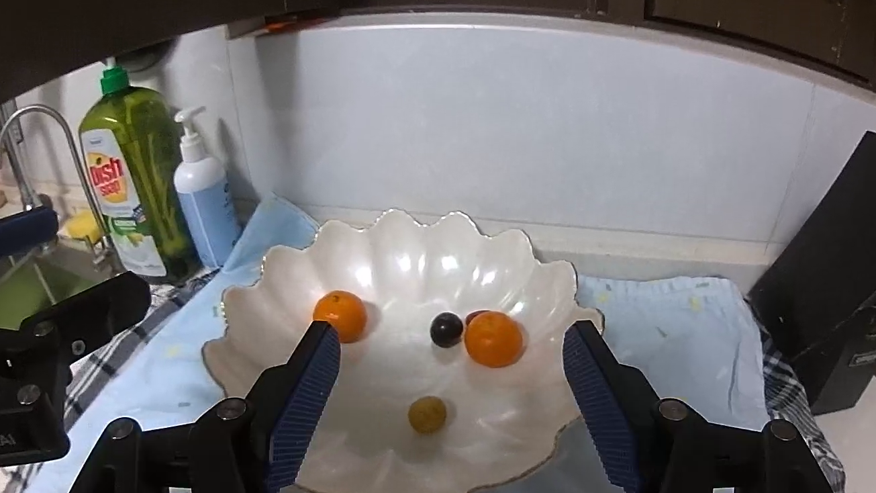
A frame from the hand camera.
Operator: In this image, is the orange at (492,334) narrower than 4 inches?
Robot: Yep.
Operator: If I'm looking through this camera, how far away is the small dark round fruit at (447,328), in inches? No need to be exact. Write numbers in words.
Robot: Thirteen inches.
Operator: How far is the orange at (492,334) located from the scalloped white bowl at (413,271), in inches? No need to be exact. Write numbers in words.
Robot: Five inches.
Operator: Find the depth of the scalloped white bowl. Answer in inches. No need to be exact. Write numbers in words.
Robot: Fifteen inches.
